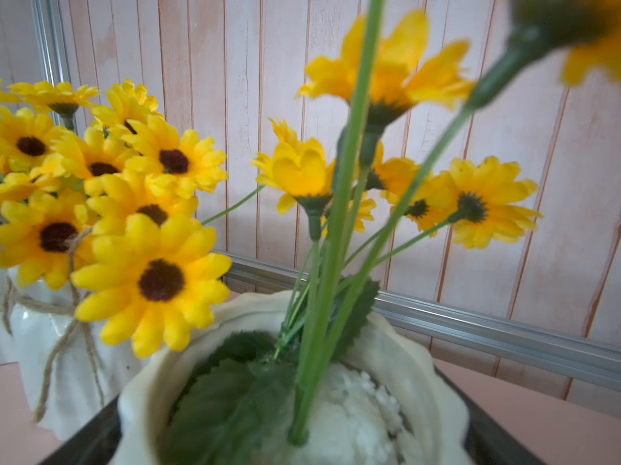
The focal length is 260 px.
(1) I want to know how far the spot at x=294, y=89 is from the camera. (Unit: meters)
Solution: 0.376 metres
(2) Which is the more faraway one, the spot at x=154, y=29 or the spot at x=476, y=324?
Solution: The spot at x=154, y=29
(3) Can you tell how far the spot at x=70, y=266 is from the camera (meters)?
Solution: 0.096 metres
